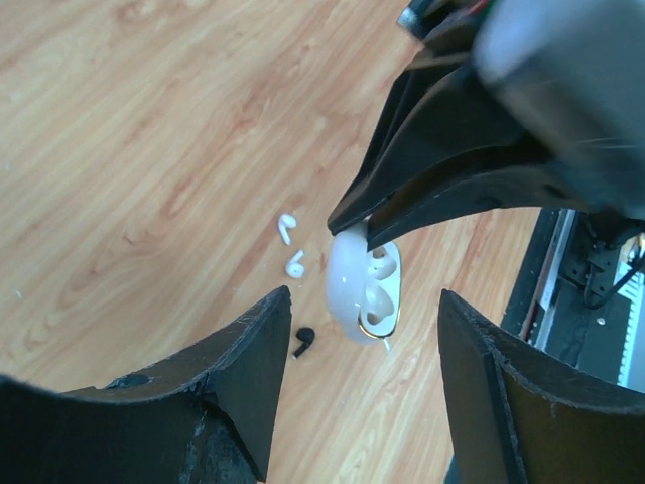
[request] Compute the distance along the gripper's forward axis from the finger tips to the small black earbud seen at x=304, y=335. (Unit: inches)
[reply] That'd be 4.5 in.
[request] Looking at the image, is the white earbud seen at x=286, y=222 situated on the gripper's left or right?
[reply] left
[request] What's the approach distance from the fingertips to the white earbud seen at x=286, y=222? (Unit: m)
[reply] That'd be 0.226 m.
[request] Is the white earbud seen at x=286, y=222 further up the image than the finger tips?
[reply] Yes.
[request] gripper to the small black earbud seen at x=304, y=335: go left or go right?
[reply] Left for the small black earbud seen at x=304, y=335.
